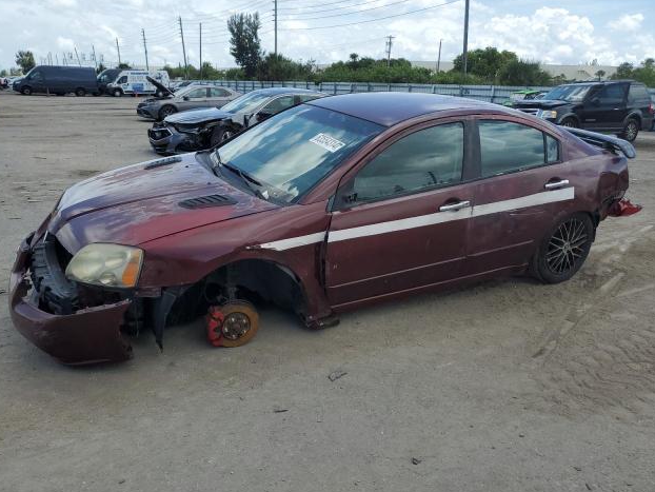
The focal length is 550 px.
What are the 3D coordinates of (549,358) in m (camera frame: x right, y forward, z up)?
(1.44, 3.60, -0.73)

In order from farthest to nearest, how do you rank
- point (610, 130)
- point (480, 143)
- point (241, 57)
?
point (241, 57) > point (610, 130) > point (480, 143)

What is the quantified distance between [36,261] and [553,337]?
3.48m

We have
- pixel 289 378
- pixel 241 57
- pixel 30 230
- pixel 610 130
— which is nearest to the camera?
pixel 289 378

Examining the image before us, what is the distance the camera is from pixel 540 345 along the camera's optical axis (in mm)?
3790

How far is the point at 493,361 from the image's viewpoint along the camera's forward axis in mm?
3544

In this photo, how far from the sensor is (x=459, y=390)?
3.22 m

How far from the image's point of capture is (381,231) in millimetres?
3641

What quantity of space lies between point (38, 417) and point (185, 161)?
233 centimetres

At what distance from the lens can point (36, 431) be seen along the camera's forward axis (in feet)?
8.93

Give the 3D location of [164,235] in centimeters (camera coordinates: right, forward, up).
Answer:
(-93, 314, 6)

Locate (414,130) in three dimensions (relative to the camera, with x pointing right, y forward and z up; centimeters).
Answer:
(61, 384, 81)

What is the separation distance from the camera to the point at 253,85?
47.0m

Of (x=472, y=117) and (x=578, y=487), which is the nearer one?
(x=578, y=487)

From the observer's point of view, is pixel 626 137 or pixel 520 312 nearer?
pixel 520 312

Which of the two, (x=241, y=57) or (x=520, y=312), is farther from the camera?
(x=241, y=57)

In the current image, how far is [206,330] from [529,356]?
2.11 m

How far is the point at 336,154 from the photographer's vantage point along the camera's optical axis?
3.72 meters

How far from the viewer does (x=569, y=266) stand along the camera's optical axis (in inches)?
189

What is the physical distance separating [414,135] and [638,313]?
2266mm

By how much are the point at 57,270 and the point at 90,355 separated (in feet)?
1.94

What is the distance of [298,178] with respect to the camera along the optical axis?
12.1 feet

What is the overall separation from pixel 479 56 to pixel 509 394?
2748 inches
